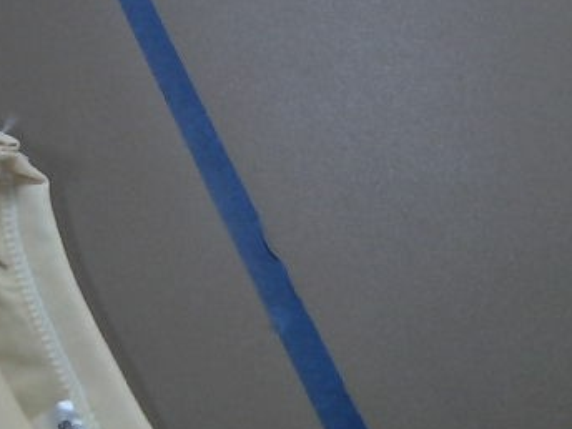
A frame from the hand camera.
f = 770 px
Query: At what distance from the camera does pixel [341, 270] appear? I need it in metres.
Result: about 0.214 m
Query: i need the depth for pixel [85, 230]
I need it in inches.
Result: about 8.9 in
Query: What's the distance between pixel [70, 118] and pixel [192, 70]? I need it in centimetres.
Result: about 4.2 cm
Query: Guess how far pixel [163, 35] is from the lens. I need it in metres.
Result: about 0.253 m
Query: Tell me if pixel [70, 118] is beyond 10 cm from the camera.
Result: yes
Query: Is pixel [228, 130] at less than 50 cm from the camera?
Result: yes
